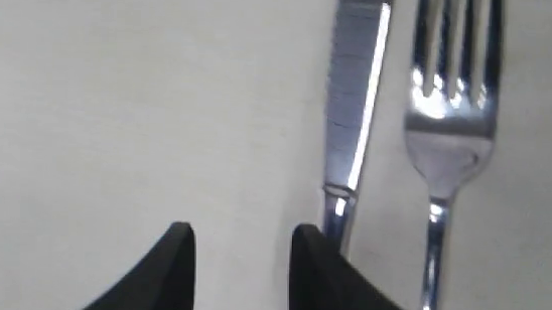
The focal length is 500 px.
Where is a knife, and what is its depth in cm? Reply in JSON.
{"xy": [359, 63], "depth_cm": 16.8}
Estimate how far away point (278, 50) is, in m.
0.18
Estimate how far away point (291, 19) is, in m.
0.18
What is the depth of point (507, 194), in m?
0.15
